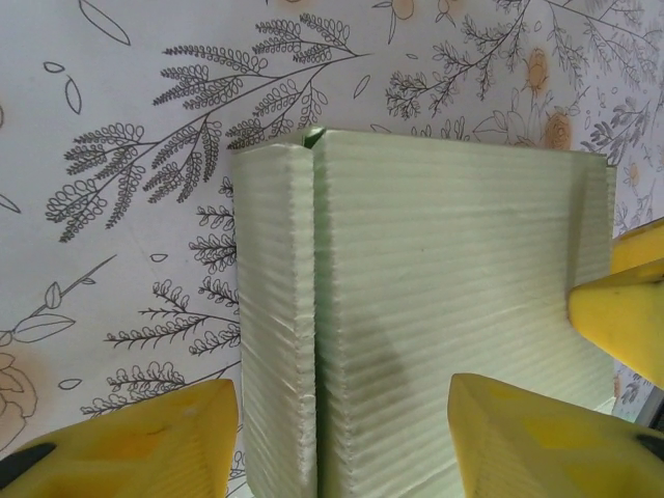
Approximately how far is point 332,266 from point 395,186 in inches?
1.04

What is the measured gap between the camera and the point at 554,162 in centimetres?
14.0

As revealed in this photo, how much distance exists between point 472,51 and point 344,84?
0.237 ft

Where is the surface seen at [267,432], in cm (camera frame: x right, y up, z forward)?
(-1.9, -5.0, 10.9)

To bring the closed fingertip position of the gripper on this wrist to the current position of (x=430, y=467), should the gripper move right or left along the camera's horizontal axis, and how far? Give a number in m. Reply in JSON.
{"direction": "right", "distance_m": 0.024}

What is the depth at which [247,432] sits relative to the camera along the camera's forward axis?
0.12m

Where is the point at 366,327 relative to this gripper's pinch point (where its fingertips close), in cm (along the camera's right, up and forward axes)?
(0.6, 1.6, 0.2)

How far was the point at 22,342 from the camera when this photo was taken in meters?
0.09

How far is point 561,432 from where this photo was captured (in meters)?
0.07

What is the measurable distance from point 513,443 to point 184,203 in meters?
0.10

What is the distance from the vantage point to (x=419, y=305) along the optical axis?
10.5 cm

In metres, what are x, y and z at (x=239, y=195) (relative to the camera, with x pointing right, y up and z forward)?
(-0.027, 0.015, 0.113)

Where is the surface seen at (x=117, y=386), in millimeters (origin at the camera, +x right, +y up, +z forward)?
(-58, -37, 107)

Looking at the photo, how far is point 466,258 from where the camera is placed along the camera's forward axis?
0.379 feet

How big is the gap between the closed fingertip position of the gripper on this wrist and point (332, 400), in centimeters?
0.3

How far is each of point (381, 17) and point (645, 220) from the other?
0.27 m

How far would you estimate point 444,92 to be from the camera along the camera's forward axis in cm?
16.6

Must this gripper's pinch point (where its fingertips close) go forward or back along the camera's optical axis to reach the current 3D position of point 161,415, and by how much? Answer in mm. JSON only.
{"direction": "back", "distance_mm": 21}

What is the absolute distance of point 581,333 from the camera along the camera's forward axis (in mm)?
144

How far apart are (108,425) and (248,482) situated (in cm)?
7.4

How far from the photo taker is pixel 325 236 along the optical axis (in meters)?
0.09

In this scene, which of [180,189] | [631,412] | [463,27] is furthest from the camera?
[631,412]

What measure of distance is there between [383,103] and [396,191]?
6.3 centimetres

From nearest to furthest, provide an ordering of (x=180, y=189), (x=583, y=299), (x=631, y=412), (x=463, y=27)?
(x=180, y=189), (x=583, y=299), (x=463, y=27), (x=631, y=412)

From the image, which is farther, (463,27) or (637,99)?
(637,99)

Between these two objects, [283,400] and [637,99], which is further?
[637,99]

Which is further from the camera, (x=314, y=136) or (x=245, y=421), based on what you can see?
(x=245, y=421)
